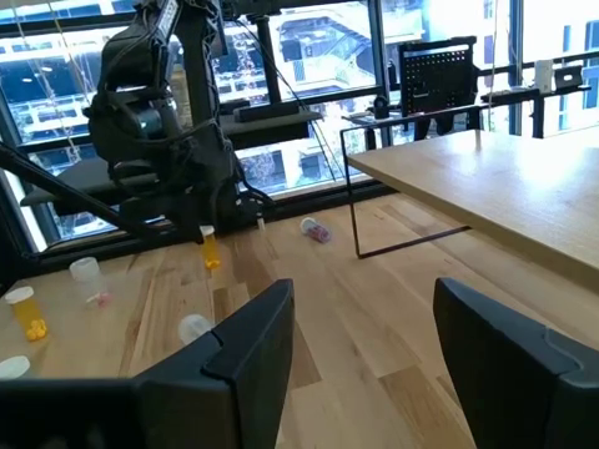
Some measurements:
Give me the range from the camera to the shelf @ (549, 175).
Answer: I'd estimate 0.32 m.
Find the distance between the surface at (553, 349) and the camera.
Answer: The surface at (553, 349) sits about 0.06 m away.
How far from the camera would you say the surface at (50, 160) is?
Answer: The camera is 3.23 m from the surface at (50, 160).
How far away does the surface at (461, 248) sit from the point where this was shot?
Answer: Roughly 0.54 m from the viewpoint.
Give me the range from the camera to the surface at (574, 72).
Answer: Around 2.57 m.
Is the surface at (242, 72) in front of the surface at (523, 161), as seen from the camera? Answer yes or no.
Answer: no
In this picture, how far from the camera is the surface at (268, 160)?
Answer: Estimated at 3.10 m.
